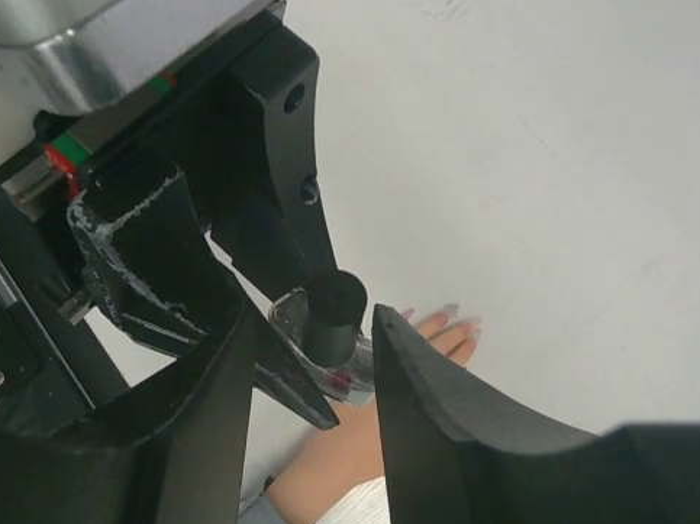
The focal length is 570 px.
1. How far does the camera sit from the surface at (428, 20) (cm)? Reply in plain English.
From the lens, the surface at (428, 20) is about 57.6 centimeters away.
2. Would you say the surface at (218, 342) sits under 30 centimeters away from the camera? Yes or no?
yes
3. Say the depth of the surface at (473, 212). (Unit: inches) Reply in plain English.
From where the picture was taken, the surface at (473, 212) is about 21.2 inches away.
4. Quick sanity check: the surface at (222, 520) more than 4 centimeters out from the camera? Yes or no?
yes
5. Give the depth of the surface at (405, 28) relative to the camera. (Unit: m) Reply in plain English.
Measured from the camera, the surface at (405, 28) is 0.573 meters away.
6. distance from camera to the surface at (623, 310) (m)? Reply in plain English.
The camera is separated from the surface at (623, 310) by 0.531 meters.
